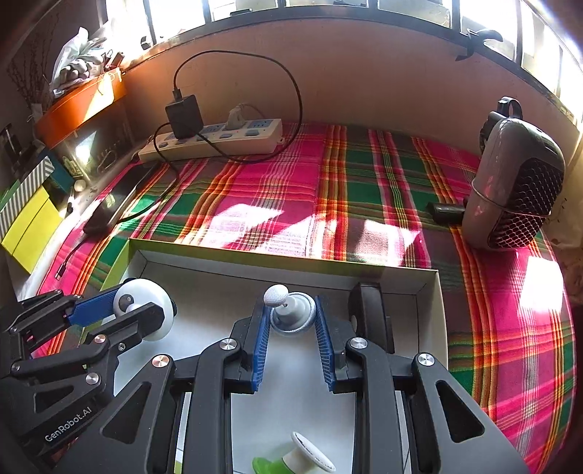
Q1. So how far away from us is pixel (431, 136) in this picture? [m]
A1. About 0.305 metres

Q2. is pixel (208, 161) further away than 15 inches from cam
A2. No

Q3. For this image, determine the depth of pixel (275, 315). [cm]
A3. About 10.8 centimetres

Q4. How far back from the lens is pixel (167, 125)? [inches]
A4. About 15.8 inches

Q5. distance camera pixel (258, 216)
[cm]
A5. About 21.0 centimetres

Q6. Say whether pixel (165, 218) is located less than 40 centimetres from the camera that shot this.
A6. Yes

